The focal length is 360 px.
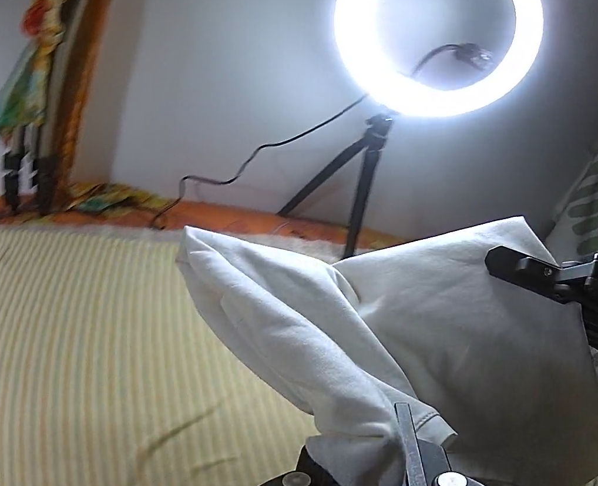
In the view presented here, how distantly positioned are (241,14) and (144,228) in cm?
26.6

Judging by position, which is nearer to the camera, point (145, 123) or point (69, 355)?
point (69, 355)

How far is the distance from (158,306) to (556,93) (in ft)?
2.318

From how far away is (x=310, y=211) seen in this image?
547 millimetres

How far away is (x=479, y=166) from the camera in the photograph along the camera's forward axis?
576mm

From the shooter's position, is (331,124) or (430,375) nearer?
(430,375)

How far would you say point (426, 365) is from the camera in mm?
152

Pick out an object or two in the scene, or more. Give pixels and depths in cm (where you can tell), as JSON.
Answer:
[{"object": "small white garment", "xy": [421, 321], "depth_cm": 15.8}, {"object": "striped bed cover", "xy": [39, 350]}, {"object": "lit ring light", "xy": [439, 21]}]

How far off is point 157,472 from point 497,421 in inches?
7.91

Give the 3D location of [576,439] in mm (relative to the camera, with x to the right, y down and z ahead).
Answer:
(157, 108, 136)

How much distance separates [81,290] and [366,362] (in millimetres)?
272

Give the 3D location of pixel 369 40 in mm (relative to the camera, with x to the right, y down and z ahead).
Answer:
(64, -225, 345)

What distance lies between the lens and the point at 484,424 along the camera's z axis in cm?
14.0

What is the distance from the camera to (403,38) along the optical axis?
15.80 inches

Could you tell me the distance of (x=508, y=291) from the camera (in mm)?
167

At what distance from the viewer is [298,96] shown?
1.414 feet

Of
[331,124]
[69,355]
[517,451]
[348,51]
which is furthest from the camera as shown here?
[331,124]

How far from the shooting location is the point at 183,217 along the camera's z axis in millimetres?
440
